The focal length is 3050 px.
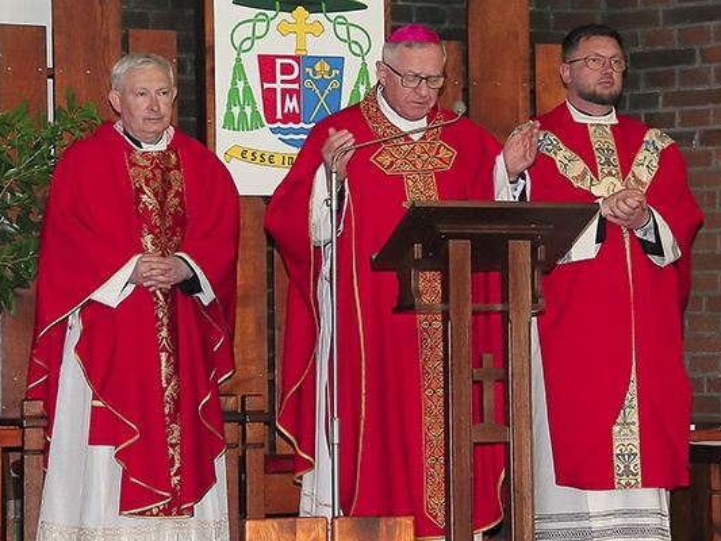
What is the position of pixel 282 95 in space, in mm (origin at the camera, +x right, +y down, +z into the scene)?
(-363, -810, 14079)

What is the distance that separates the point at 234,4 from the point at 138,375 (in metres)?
2.99

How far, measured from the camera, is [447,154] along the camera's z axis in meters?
11.9

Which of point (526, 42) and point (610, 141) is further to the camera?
point (526, 42)

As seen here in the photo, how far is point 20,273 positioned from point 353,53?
7.76 ft

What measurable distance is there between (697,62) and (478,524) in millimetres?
4246

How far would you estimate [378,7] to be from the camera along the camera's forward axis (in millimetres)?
14380

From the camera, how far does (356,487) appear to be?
37.5ft

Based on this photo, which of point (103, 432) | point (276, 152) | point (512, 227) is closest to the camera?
point (512, 227)

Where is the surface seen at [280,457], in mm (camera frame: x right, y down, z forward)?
(-349, 819, 13311)

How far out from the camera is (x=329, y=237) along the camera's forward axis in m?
11.6

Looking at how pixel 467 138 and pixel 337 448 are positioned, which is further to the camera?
pixel 467 138

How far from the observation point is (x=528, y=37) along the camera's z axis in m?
14.7

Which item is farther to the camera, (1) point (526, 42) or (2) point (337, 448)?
(1) point (526, 42)

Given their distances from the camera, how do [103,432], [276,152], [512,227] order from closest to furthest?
[512,227], [103,432], [276,152]

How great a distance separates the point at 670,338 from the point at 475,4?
304 centimetres

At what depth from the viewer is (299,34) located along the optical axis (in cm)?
1414

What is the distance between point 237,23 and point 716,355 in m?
2.84

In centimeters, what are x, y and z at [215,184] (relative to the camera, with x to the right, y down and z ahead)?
(-57, -34, 1202)

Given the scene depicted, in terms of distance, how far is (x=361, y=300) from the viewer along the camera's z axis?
459 inches

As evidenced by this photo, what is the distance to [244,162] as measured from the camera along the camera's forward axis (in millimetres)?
13957

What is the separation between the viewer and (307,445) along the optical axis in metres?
11.9

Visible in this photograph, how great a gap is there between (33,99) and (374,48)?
170 centimetres
